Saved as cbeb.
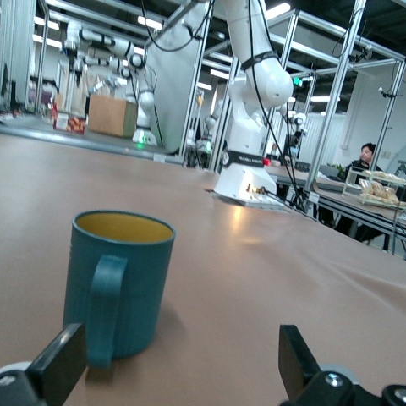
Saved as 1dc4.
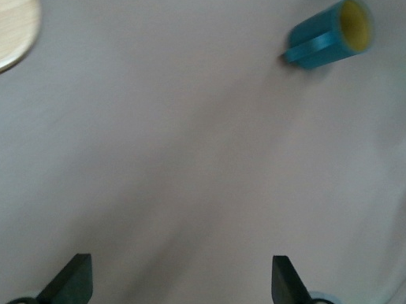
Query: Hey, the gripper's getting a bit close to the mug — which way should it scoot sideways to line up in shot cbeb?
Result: left
